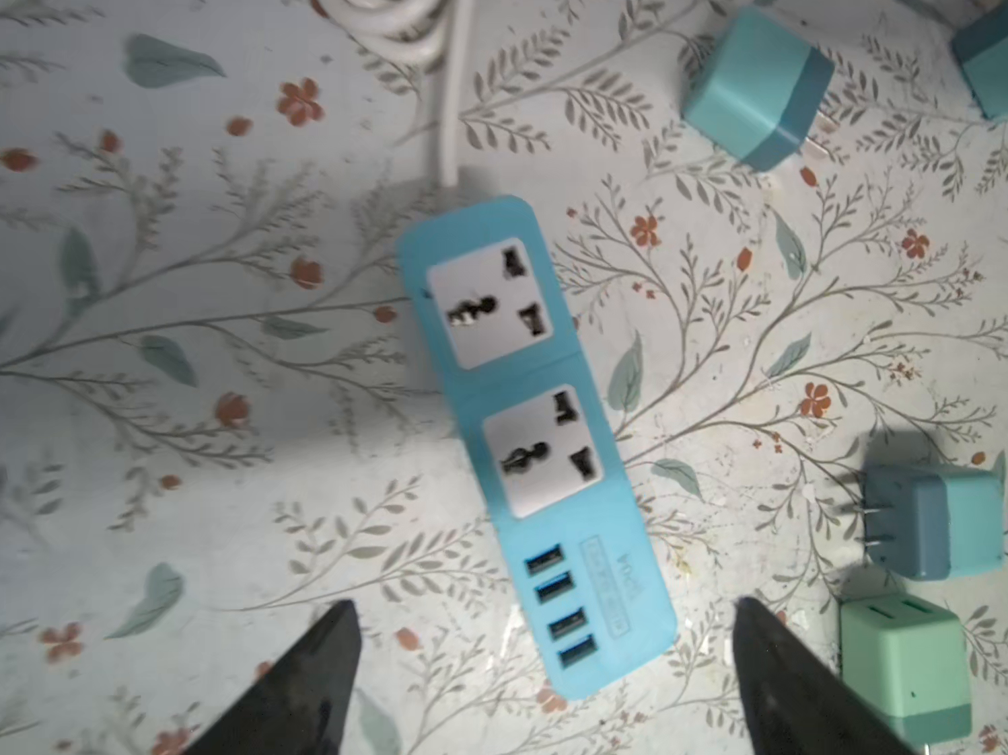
Working up from the photo's lower edge, would the pale blue socket cube @ (932, 525) be met later than the blue power strip?

no

If this image had been mistakenly mirrored left-to-right, on which side of the plug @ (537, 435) would the pale blue socket cube @ (932, 525) appear, right or left?

left

Which way should the pale blue socket cube @ (932, 525) slide to get closer to the centre of the photo, left or right?

left

In a NumPy image array indexed as img[row, col] with row 0 at the top, is the row index of the pale blue socket cube @ (932, 525) larger than that of the blue power strip?

yes

